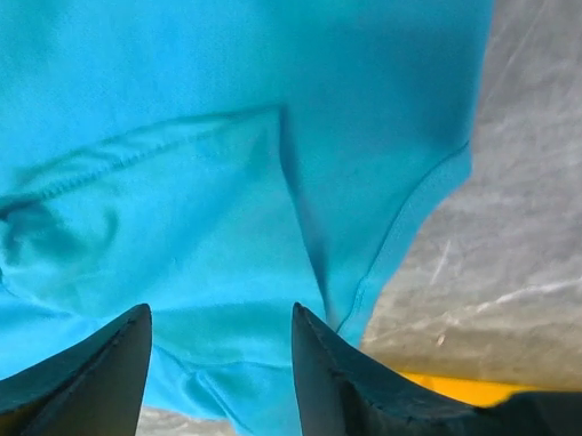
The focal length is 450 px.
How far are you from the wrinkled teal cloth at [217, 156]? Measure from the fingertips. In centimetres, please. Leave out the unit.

7.8

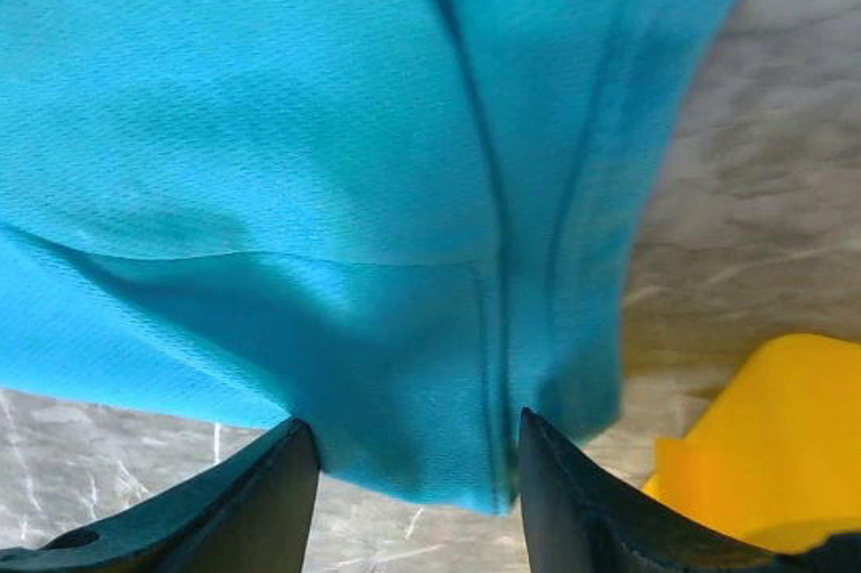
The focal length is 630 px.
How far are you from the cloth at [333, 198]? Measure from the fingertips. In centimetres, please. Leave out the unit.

5.8

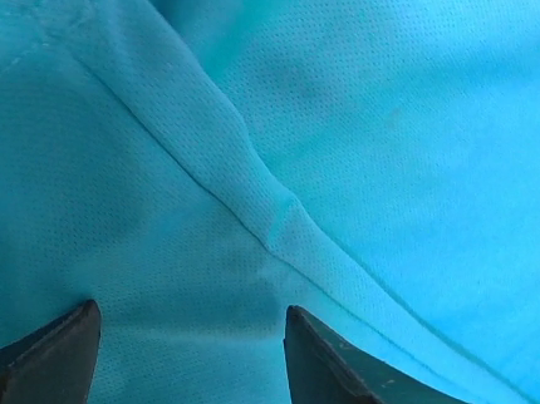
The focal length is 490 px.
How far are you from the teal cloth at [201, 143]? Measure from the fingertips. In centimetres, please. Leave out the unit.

5.1

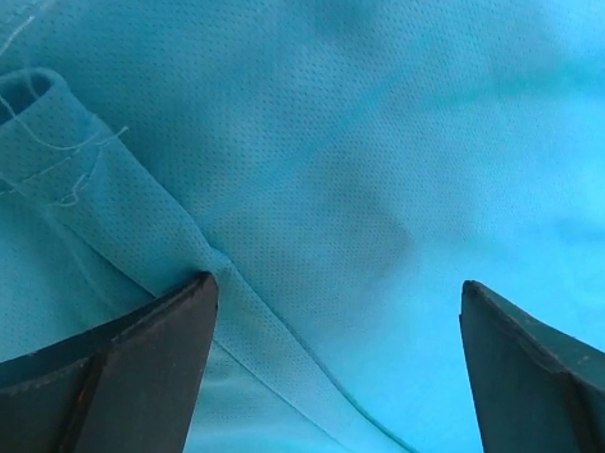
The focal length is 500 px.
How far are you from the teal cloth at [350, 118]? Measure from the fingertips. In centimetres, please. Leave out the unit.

5.0

